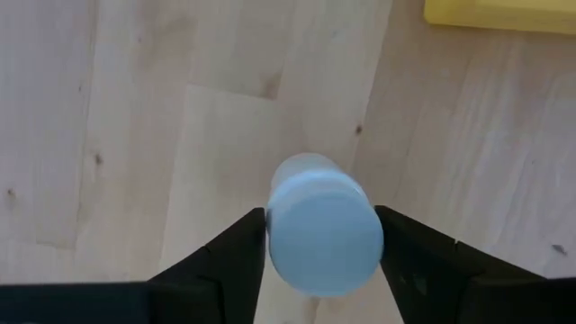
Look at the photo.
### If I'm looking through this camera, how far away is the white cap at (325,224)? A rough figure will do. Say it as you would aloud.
nine centimetres

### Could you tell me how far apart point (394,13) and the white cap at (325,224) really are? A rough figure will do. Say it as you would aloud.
twelve centimetres

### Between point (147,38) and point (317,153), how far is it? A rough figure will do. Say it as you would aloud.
ten centimetres

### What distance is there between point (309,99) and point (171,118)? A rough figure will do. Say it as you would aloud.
seven centimetres

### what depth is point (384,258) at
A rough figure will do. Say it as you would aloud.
nine centimetres

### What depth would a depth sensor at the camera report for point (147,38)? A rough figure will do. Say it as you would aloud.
fifteen centimetres

